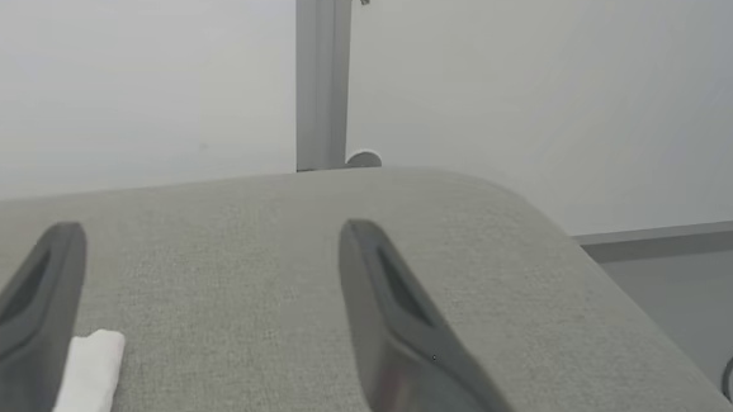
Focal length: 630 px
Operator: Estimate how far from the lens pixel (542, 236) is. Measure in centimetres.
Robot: Approx. 46.9 cm
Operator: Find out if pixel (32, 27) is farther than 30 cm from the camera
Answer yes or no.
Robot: Yes
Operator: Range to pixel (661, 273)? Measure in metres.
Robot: Approx. 1.111 m
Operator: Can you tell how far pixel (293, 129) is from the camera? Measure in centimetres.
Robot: Approx. 68.3 cm
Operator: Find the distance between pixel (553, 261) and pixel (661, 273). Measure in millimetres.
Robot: Approx. 742 mm
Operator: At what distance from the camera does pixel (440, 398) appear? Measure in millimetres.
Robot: Approx. 81 mm
